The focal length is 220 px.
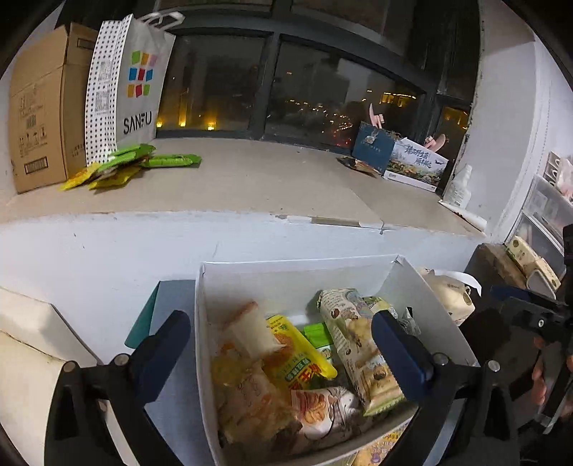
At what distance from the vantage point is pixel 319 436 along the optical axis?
5.17 inches

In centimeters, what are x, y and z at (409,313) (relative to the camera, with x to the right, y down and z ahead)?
(18.1, 9.4, 26.9)

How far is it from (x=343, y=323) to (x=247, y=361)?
0.366 feet

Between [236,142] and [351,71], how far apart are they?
521mm

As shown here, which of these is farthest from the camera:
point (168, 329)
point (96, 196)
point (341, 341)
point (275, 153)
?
point (275, 153)

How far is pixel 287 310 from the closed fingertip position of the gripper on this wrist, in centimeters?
17.7

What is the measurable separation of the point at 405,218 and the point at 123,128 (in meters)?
0.686

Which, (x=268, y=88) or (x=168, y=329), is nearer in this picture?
(x=168, y=329)

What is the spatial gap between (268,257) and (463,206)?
720mm

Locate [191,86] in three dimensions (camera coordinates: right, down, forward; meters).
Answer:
(-0.312, -0.556, 0.556)

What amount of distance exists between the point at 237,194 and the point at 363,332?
0.266 m

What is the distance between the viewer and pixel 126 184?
309mm

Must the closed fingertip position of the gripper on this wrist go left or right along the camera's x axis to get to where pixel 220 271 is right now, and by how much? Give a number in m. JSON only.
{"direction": "left", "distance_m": 0.066}

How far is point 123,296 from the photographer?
33.4 cm

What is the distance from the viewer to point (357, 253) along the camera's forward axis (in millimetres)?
380

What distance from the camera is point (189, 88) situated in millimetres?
559

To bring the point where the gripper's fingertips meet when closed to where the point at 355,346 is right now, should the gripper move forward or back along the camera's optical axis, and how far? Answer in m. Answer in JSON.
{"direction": "forward", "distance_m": 0.068}

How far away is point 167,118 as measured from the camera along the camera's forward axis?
60.7 cm

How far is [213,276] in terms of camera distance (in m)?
0.231

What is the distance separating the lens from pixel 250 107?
651 mm

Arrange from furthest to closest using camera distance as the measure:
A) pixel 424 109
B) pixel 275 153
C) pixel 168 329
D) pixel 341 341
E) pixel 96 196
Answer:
pixel 424 109, pixel 275 153, pixel 96 196, pixel 341 341, pixel 168 329

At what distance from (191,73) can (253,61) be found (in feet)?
0.709

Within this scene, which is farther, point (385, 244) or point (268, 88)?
point (268, 88)

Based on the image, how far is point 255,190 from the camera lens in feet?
1.168

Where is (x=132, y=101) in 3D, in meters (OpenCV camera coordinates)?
(-0.395, -0.387, 0.379)

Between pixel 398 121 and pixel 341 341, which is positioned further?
pixel 398 121

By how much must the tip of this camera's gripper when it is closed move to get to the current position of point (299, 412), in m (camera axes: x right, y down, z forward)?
(0.014, 0.097, 0.010)
